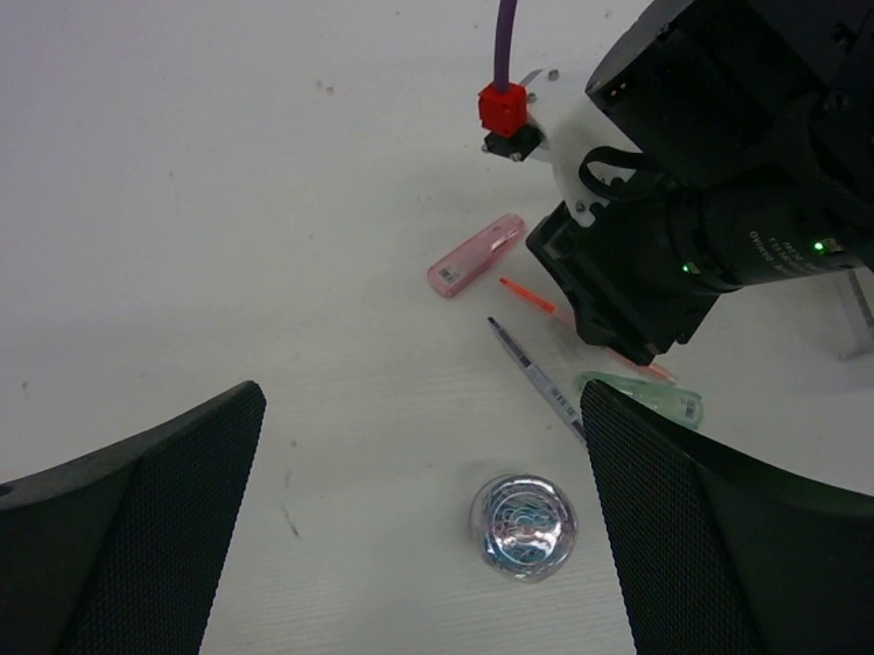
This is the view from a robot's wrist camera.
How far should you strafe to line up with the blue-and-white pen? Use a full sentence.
In the left-right direction, the blue-and-white pen is displaced from the claw by 9.0 cm to the right.
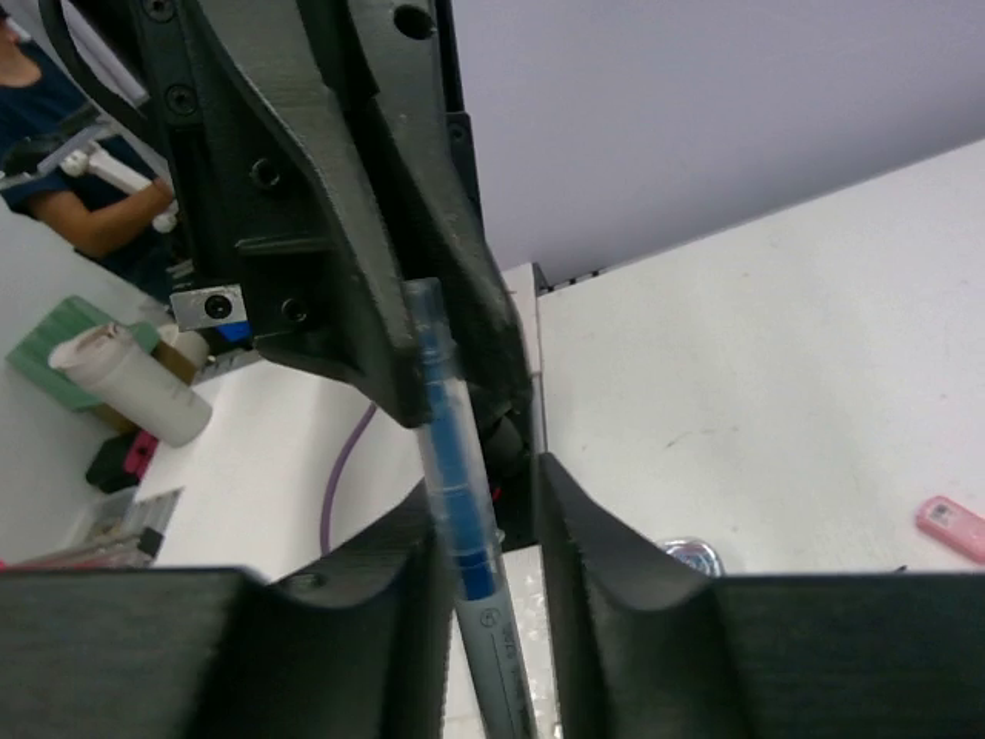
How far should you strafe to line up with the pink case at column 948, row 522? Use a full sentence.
In the left-right direction, the pink case at column 948, row 522 is displaced from the claw by 29.2 cm to the right.
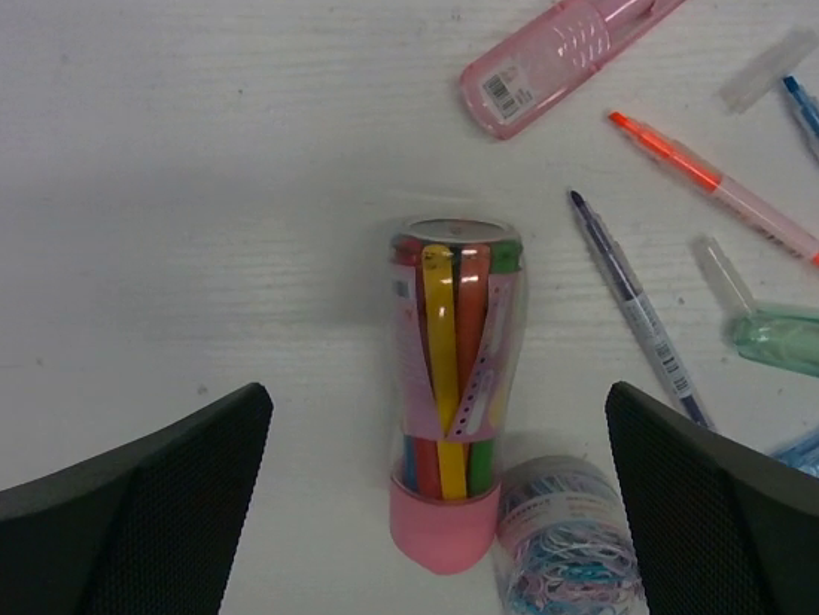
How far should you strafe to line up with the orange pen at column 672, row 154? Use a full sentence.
In the left-right direction, the orange pen at column 672, row 154 is displaced from the claw by 8.2 cm to the right.
